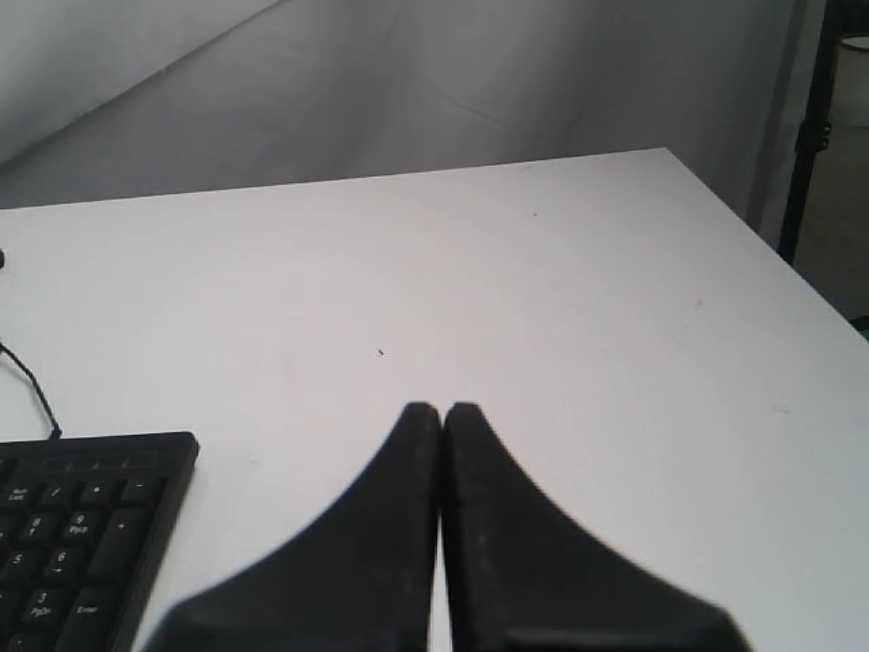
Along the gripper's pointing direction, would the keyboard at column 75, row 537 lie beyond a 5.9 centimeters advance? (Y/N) Y
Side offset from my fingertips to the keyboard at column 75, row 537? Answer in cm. Left: 15.6 centimeters
